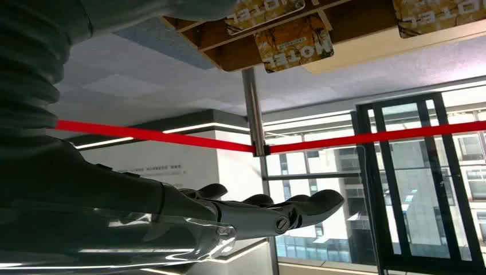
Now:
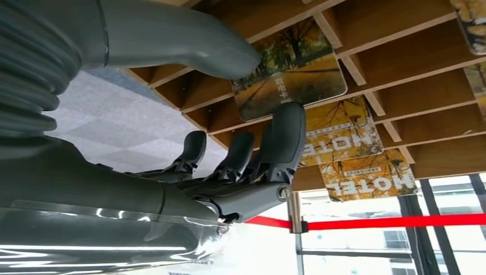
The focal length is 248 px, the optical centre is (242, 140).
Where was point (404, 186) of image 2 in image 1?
[323, 51]
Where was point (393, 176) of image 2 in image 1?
[315, 43]
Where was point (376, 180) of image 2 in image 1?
[302, 49]
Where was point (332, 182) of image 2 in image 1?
[267, 56]
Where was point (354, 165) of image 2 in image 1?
[285, 38]
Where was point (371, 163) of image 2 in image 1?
[299, 34]
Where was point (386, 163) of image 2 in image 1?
[310, 32]
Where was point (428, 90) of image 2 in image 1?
out of view
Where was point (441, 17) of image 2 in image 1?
out of view
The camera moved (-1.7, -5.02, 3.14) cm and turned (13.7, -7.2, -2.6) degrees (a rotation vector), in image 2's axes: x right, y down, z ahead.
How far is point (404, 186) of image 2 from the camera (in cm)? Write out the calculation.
Match in image 1: (323, 51)
Lens distortion: small
With the camera's turn undone = (323, 51) rotated by (-13.7, 7.2, 2.6) degrees = (356, 115)
Disparity in y = 115 - 186 = -71 px
Pixels from centre = 115 - 140 = -25 px
Depth = (focal length · move down - pixels from centre · move ahead) / disparity = (248 · (-5.02) - (-25) · 3.14) / (-71) = (-1244.96 - (-78.5)) / (-71) = -1166.46 / (-71) = 16.4 cm
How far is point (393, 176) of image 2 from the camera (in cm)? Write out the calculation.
Match in image 1: (315, 43)
Lens distortion: small
With the camera's turn undone = (315, 43) rotated by (-13.7, 7.2, 2.6) degrees = (348, 108)
Disparity in y = 108 - 176 = -68 px
Pixels from centre = 108 - 140 = -32 px
Depth = (focal length · move down - pixels from centre · move ahead) / disparity = (248 · (-5.02) - (-32) · 3.14) / (-68) = (-1244.96 - (-100.48)) / (-68) = -1144.48 / (-68) = 16.8 cm
